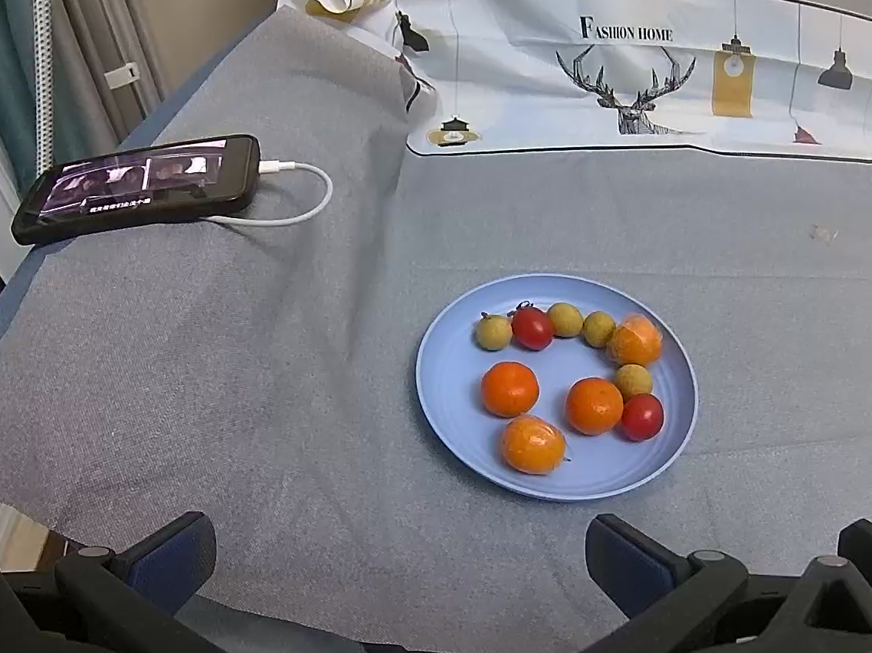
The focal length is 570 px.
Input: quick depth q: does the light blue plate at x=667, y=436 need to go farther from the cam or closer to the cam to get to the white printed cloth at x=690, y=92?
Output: farther
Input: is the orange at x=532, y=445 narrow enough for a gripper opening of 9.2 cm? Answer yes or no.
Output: yes
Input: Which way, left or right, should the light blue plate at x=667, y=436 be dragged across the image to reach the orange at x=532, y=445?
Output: left
